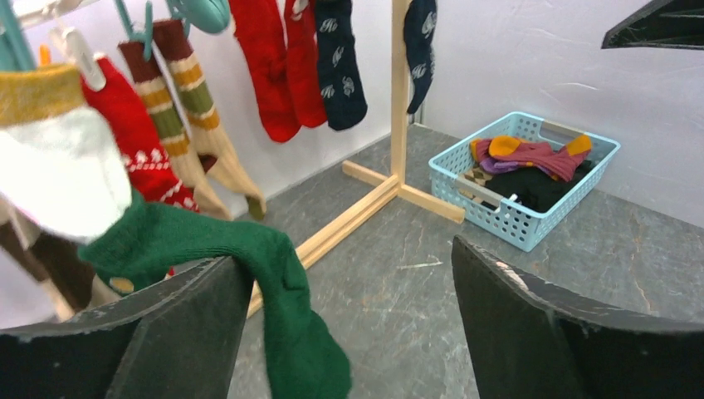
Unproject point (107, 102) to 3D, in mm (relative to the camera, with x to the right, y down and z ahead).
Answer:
(-245, -96, 348)

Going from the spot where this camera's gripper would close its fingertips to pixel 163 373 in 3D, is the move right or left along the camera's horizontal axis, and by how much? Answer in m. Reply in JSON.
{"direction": "left", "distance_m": 0.039}

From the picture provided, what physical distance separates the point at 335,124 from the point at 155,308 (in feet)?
1.589

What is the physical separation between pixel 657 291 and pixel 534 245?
6.32 inches

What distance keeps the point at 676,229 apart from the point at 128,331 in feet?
2.471

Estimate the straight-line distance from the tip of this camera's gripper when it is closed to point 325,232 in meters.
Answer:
0.402

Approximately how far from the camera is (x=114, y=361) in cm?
6.0

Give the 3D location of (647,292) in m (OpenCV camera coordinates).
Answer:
(0.393, 0.124, 0.481)

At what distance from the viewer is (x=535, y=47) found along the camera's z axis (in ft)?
2.208

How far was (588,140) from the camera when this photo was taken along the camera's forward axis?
24.00 inches

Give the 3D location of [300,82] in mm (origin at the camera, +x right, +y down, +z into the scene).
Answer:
(-81, -167, 509)

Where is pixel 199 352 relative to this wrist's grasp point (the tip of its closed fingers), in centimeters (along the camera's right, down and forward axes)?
(-3.9, 2.0, -5.7)

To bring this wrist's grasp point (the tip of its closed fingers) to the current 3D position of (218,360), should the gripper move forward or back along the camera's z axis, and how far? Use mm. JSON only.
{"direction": "back", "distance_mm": 45}

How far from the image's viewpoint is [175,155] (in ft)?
1.339

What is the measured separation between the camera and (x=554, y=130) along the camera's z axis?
70.1cm

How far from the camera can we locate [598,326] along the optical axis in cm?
6.1

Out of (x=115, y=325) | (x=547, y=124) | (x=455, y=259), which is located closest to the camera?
(x=115, y=325)

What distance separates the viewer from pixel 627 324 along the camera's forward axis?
0.198ft

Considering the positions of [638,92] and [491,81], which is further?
[491,81]

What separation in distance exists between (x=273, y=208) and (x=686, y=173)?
706mm

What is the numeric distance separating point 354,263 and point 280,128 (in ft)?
0.781

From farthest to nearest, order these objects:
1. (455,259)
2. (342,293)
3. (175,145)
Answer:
1. (342,293)
2. (175,145)
3. (455,259)

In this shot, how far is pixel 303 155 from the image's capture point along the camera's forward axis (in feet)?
2.406

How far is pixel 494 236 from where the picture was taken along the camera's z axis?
1.902 feet

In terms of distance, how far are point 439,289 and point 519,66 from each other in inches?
19.17

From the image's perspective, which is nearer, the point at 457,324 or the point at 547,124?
the point at 457,324

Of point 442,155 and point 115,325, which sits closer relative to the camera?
point 115,325
